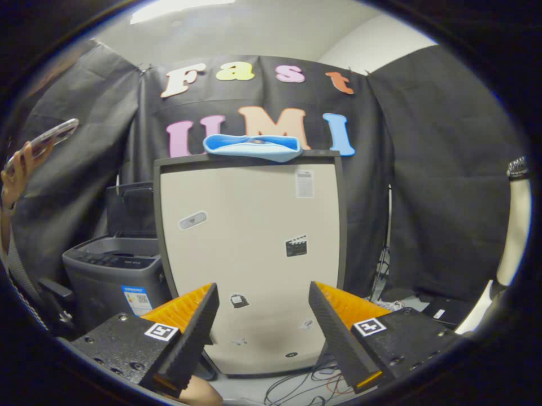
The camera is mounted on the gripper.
camera range to point <356, 192>:
87.7 centimetres
estimated depth of the small grey washing machine at <117, 276>:
24.2 centimetres
straight-line distance the tall beige cabinet at <249, 254> to the small grey washing machine at <117, 276>:
28.4 centimetres
point <180, 241> depth value:
28.9 centimetres
depth reading for the tall beige cabinet at <249, 254>:
31.1 centimetres
spatial distance point <396, 216> to point <356, 192>:
39.2 centimetres
point <242, 256> distance from lens:
30.8 centimetres
point <386, 192> camera depth:
93.7 centimetres
